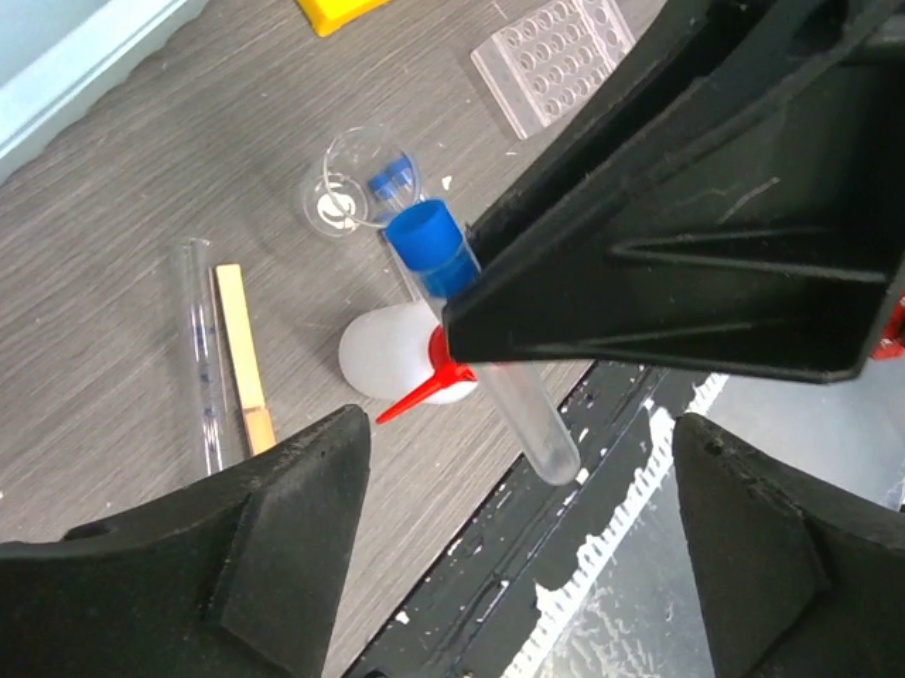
Prompt: As the camera sees it, on which side, left or right, is the tube at 426,239 free to be touched without a sideways swipe also catching the wooden stick at 260,431?
Response: right

Prompt: If I poke the left side of the wooden stick at 260,431, as seen in the image, does it move closer to the tube at 426,239?
Response: yes

Prompt: To make 'the tube at 426,239 is ___ the camera than the wooden stick at 260,431' false, which would you put in the blank, closer to or farther from?
Response: farther from

